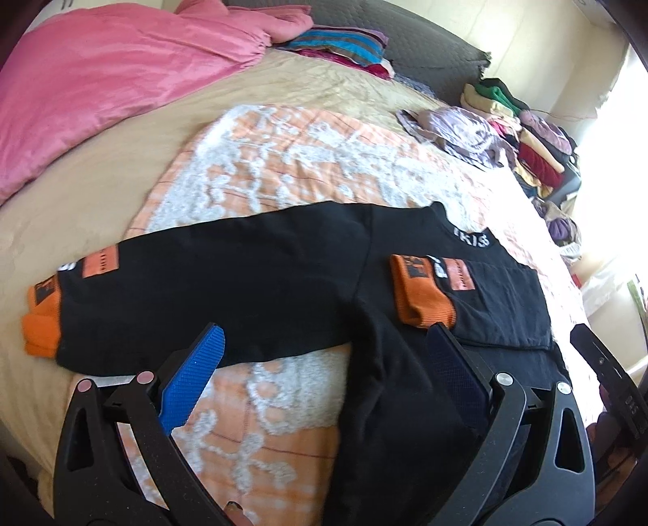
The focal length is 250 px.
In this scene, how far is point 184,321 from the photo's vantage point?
165 mm

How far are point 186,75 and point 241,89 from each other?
0.16m

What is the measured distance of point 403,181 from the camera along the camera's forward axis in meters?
0.40

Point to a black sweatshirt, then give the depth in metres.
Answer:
[284,283], 0.206 metres

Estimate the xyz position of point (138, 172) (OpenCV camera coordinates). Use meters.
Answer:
(-0.249, -0.116, 0.253)

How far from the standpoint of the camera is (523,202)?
0.65 m

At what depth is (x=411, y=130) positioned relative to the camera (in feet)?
2.06

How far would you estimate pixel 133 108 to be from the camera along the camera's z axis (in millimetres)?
317

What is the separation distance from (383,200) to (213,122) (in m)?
0.30

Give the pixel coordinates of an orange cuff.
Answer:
[41, 330]

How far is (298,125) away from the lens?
1.325 feet

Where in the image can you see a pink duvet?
(101, 81)

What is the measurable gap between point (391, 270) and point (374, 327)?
8.0cm

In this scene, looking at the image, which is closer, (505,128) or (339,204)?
(339,204)

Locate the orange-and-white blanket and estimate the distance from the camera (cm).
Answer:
(292,170), 32.4 cm

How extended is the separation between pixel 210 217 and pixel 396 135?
0.47 m

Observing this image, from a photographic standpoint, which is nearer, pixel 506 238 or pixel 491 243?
pixel 491 243

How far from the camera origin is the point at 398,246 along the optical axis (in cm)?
27.4

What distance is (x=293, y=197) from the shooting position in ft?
0.94

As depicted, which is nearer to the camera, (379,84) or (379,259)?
(379,259)

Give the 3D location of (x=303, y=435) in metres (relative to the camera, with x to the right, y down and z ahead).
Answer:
(-0.015, 0.128, 0.145)
